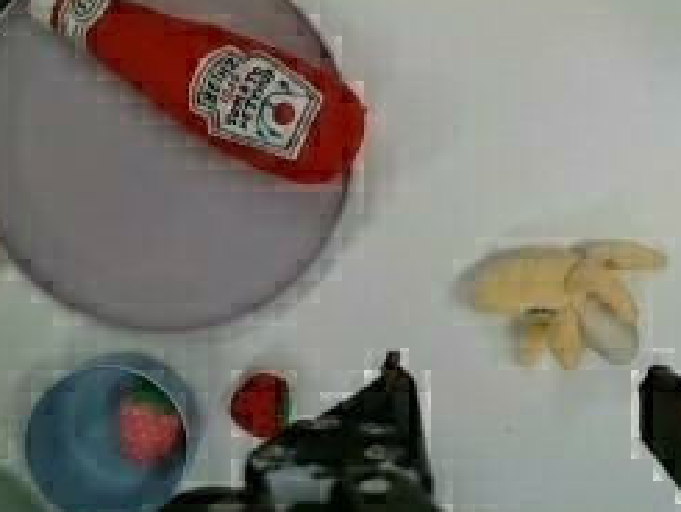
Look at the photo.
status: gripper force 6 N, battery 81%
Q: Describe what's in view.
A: A plush ketchup bottle lies on a round greyish plate, with a blue cup holding a strawberry, another strawberry beside it, and a yellow peeled-banana toy on a white surface, with dark gripper fingers at the bottom and right edges.
Q: What's the camera depth reading for the spot at (273, 335)?
A: approx. 57.5 centimeters
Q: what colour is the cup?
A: Blue
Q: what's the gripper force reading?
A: 6 N
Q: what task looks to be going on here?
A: Probably picking up and sorting toy food
Q: how far away is the point located at (81, 449) from the camera in this shot
A: approx. 56.4 centimeters
Q: Give me the range from the camera to the spot at (510, 123).
A: approx. 58.2 centimeters
